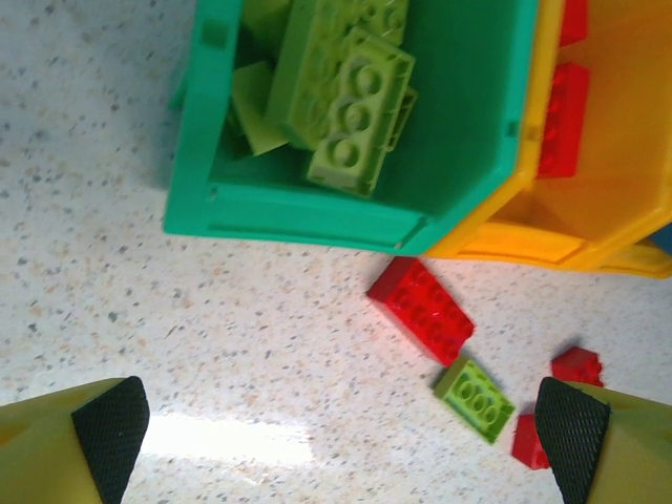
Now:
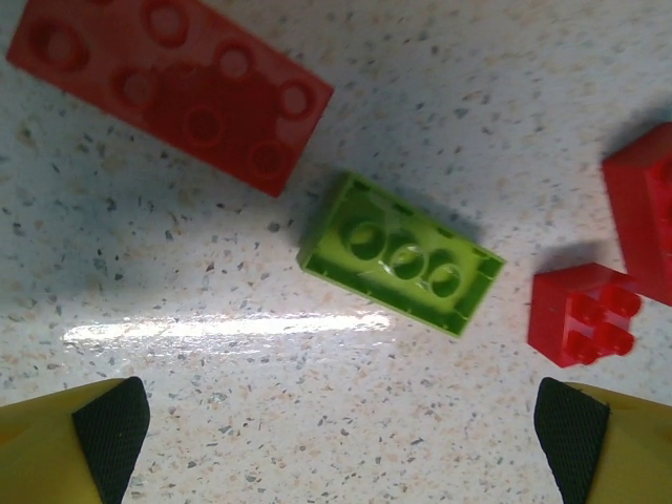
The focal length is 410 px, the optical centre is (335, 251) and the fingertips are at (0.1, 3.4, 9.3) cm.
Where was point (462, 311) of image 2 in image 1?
[493, 431]
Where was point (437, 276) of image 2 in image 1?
[487, 411]
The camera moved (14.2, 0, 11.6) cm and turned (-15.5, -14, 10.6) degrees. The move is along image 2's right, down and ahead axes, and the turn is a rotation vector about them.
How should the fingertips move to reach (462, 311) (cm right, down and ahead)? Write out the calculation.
Match in image 1: (493, 431)
Lens distortion: small
With the camera's turn undone = (493, 431) rotated by (15.5, 14, -10.6) degrees = (629, 283)
Shift in x = 629 - 462 = 167 px
Pixels from centre = 629 - 335 = 294 px
Depth = (focal length × move right - pixels from centre × move ahead) / shift = (410 × 14.2 - 294 × 11.6) / 167 = (5822 - 3410.4) / 167 = 2411.6 / 167 = 14.4 cm
Right of the camera = (x - centre x) × depth / focal length = (462 - 335) × 14.4 / 410 = 4.5 cm
Down from the camera = (y - centre y) × depth / focal length = (311 - 251) × 14.4 / 410 = 2.1 cm
Offset = (right, down, depth) - fingertips = (4.5, 2.1, 14.4) - (0.1, 3.4, 9.3) = (4.4, -1.3, 5.1) cm
Between the fingers? no
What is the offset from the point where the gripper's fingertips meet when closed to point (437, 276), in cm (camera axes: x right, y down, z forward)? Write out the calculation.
Match in image 1: (487, 411)
Lens distortion: small
With the camera's turn undone = (487, 411) rotated by (15.5, 14, -10.6) degrees = (621, 264)
Shift in x = 621 - 437 = 184 px
Pixels from centre = 621 - 335 = 286 px
Depth = (focal length × move right - pixels from centre × move ahead) / shift = (410 × 14.2 - 286 × 11.6) / 184 = (5822 - 3317.6) / 184 = 2504.4 / 184 = 13.6 cm
Right of the camera = (x - centre x) × depth / focal length = (437 - 335) × 13.6 / 410 = 3.4 cm
Down from the camera = (y - centre y) × depth / focal length = (276 - 251) × 13.6 / 410 = 0.8 cm
Offset = (right, down, depth) - fingertips = (3.4, 0.8, 13.6) - (0.1, 3.4, 9.3) = (3.3, -2.6, 4.3) cm
Between the fingers? no
